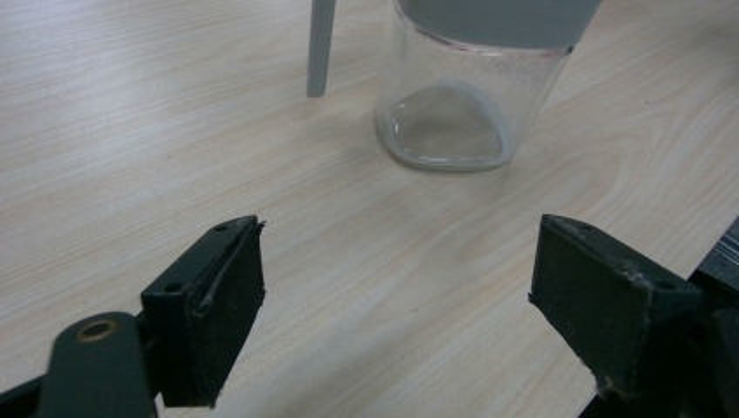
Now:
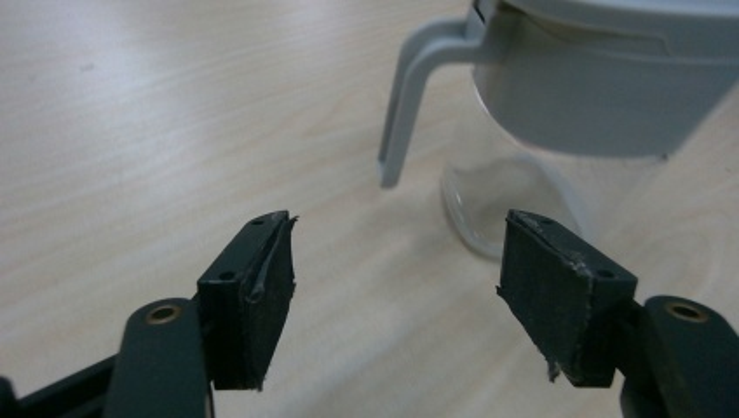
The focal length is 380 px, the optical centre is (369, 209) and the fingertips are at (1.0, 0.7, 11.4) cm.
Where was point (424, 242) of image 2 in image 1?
[353, 154]
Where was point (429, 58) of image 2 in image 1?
out of view
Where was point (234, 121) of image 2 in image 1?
[172, 45]
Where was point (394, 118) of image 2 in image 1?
[318, 36]
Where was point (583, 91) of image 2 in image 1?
out of view
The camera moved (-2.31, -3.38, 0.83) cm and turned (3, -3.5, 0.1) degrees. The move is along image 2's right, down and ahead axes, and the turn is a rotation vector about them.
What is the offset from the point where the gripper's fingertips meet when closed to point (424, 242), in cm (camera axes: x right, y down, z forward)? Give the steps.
In image 1: (353, 154)
Lens distortion: small
With the camera's turn undone = (353, 154) rotated by (-3, 3.5, -0.1) degrees = (376, 174)
Disparity in y = 174 - 242 = -68 px
Pixels from centre = 174 - 209 = -35 px
Depth = (focal length * move down - pixels from centre * move ahead) / disparity = (380 * (-3.38) - (-35) * 0.83) / (-68) = (-1284.4 - (-29.05)) / (-68) = -1255.35 / (-68) = 18.5 cm
Right of the camera = (x - centre x) * depth / focal length = (424 - 369) * 18.5 / 380 = 2.7 cm
Down from the camera = (y - centre y) * depth / focal length = (242 - 209) * 18.5 / 380 = 1.6 cm
From the fingertips = (right, down, depth) - fingertips = (2.7, 1.6, 18.5) - (1.0, 0.7, 11.4) = (1.7, 0.9, 7.1) cm
Would closing now pinch that exact spot? no
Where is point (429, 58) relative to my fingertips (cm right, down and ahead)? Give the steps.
In image 1: out of view, so can't triangulate
Depth by eye ~ 13.0 cm
Right of the camera = (x - centre x) * depth / focal length = (429 - 369) * 13.0 / 380 = 2.1 cm
Down from the camera = (y - centre y) * depth / focal length = (58 - 209) * 13.0 / 380 = -5.2 cm
From the fingertips = (right, down, depth) - fingertips = (2.1, -5.2, 13.0) - (1.0, 0.7, 11.4) = (1.1, -5.9, 1.6) cm
Would closing now pinch that exact spot? no
